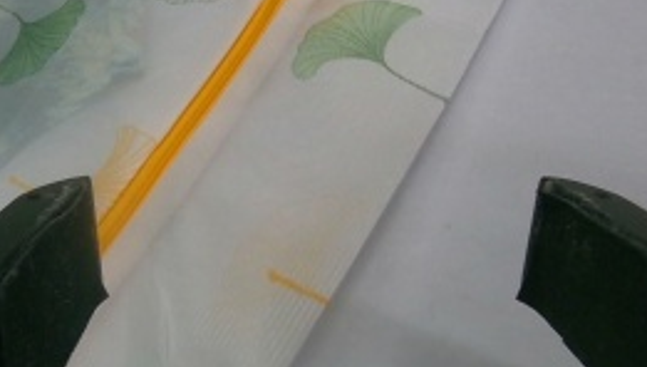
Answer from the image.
nearer of the point at (1,365) and the point at (152,301): the point at (1,365)
the orange zipper at (254,23) camera distance: 22.2 cm
distance from camera to the point at (616,73): 17.7 cm
